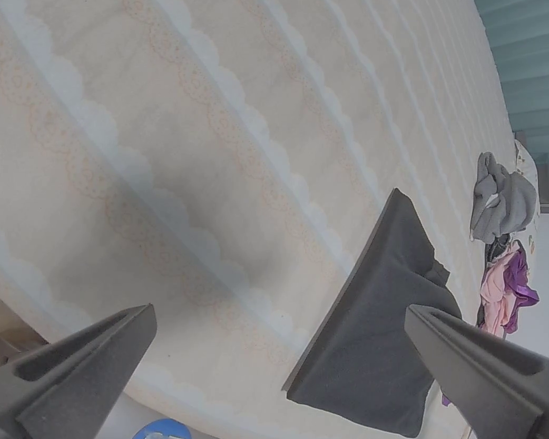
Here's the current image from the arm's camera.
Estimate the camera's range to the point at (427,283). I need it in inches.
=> 11.2 inches
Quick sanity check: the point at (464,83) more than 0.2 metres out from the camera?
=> yes
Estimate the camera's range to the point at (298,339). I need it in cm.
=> 20.4 centimetres
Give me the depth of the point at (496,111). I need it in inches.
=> 28.3 inches
